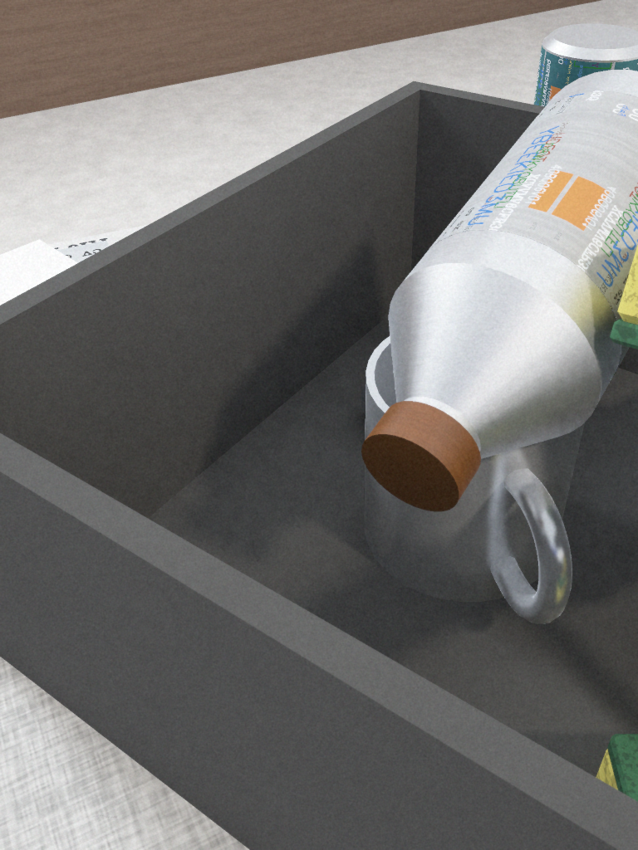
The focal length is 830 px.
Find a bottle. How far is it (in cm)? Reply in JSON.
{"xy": [516, 300], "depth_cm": 22.1}
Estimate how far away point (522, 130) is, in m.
0.385
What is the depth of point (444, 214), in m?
0.435
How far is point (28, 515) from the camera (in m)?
0.207
